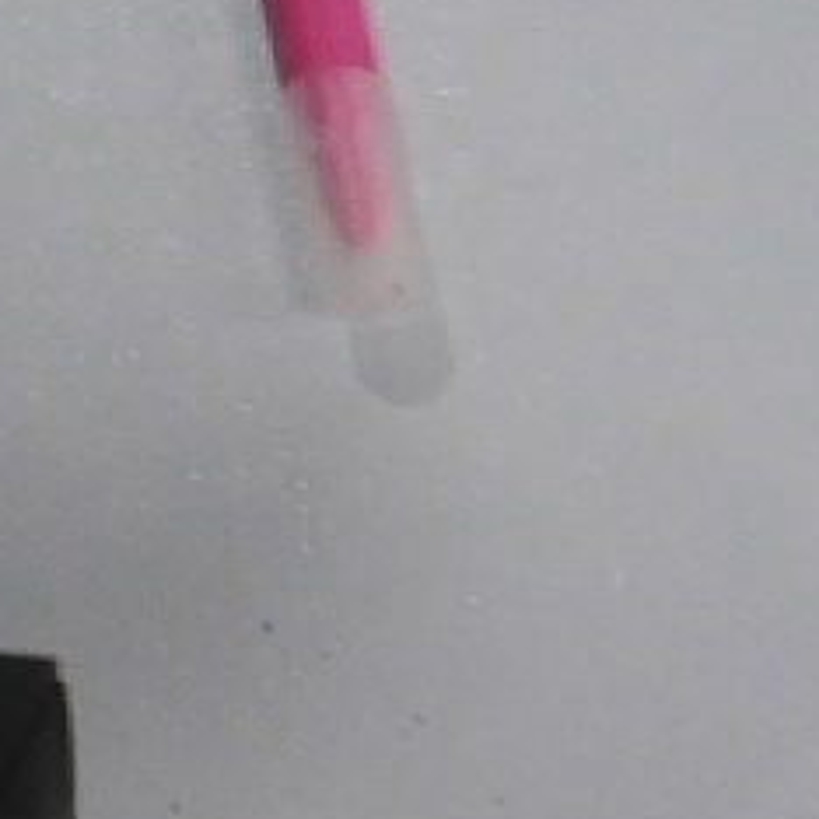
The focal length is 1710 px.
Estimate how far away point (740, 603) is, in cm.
26.1
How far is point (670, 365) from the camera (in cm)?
26.4
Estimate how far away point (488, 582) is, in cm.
26.0
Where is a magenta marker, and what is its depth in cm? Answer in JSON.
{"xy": [362, 243], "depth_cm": 26.4}
